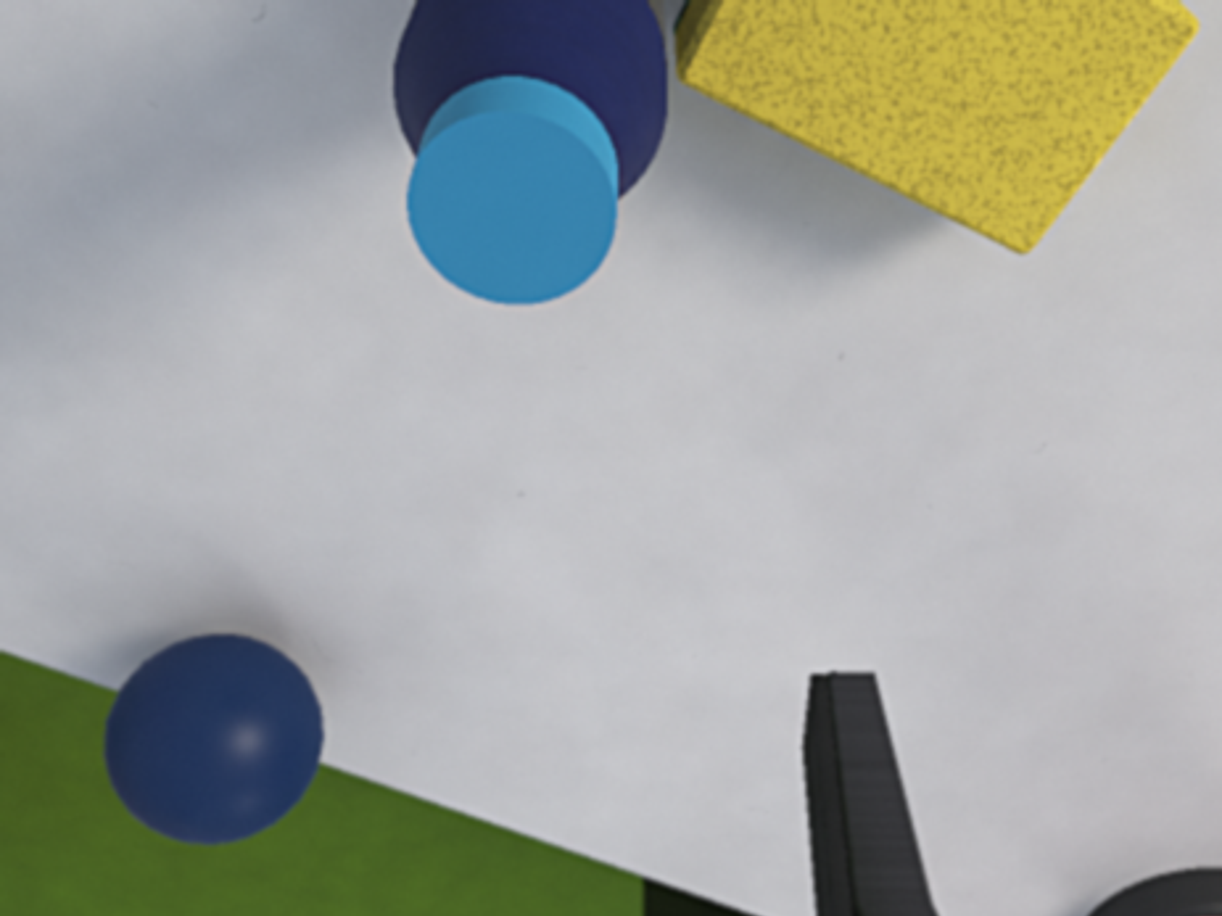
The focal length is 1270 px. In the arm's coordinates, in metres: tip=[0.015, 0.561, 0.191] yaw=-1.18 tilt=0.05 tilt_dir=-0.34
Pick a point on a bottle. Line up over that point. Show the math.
Bottle: pixel (526, 135)
Going straight down, the gripper lands at: (468, 221)
Gap right in the picture ≈ 0.012 m
Gap up in the picture ≈ 0.024 m
Picture right, in the arm's axes = (cos(yaw), sin(yaw)) = (cos(-1.18), sin(-1.18)) = (0.381, -0.925)
Picture up, in the arm's axes = (-sin(yaw), cos(yaw)) = (0.925, 0.381)
Move = gap right × picture right + gap up × picture up = 0.012 × (0.381, -0.925) + 0.024 × (0.925, 0.381) = (0.027, -0.002) m
Goal = tip + move = (0.015, 0.561) + (0.027, -0.002) = (0.042, 0.559) m
Length of the move = √(0.027² + (-0.002)²) = 0.027 m
Lined up before the move (within 0.02 m)? 0.027 ≥ 0.02, so no
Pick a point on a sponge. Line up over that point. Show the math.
Sponge: pixel (943, 91)
Going straight down, the gripper lands at: (468, 221)
Gap right in the picture ≈ 0.096 m
Gap up in the picture ≈ -0.011 m (as if seen from straight overhead; perspective puts the point's pixel above the landing spot)
Picture right, in the arm's axes = (cos(yaw), sin(yaw)) = (cos(-1.18), sin(-1.18)) = (0.381, -0.925)
Picture up, in the arm's axes = (-sin(yaw), cos(yaw)) = (0.925, 0.381)
Move = gap right × picture right + gap up × picture up = 0.096 × (0.381, -0.925) + (-0.011) × (0.925, 0.381) = (0.026, -0.093) m
Goal = tip + move = (0.015, 0.561) + (0.026, -0.093) = (0.041, 0.468) m
Length of the move = √(0.026² + (-0.093)²) = 0.097 m
Lined up before the move (within 0.02 m)? 0.097 ≥ 0.02, so no
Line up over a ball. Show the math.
Ball: pixel (215, 737)
Going straight down, the gripper lands at: (468, 221)
Gap right in the picture ≈ -0.101 m
Gap up in the picture ≈ -0.197 m
Picture right, in the arm's axes = (cos(yaw), sin(yaw)) = (cos(-1.18), sin(-1.18)) = (0.381, -0.925)
Picture up, in the arm's axes = (-sin(yaw), cos(yaw)) = (0.925, 0.381)
Move = gap right × picture right + gap up × picture up = -0.101 × (0.381, -0.925) + (-0.197) × (0.925, 0.381) = (-0.221, 0.018) m
Goal = tip + move = (0.015, 0.561) + (-0.221, 0.018) = (-0.206, 0.579) m
Length of the move = √((-0.221)² + 0.018²) = 0.222 m
Lined up before the move (within 0.02 m)? 0.222 ≥ 0.02, so no
